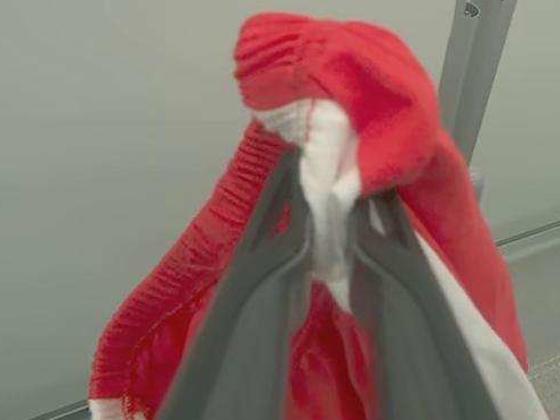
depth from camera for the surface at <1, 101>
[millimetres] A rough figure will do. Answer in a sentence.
The distance from the camera to the surface at <1, 101> is 337 mm.
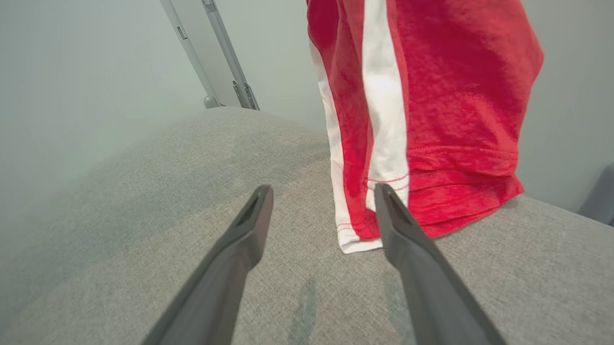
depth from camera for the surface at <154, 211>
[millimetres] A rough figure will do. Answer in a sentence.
The distance from the camera to the surface at <154, 211> is 232 mm.
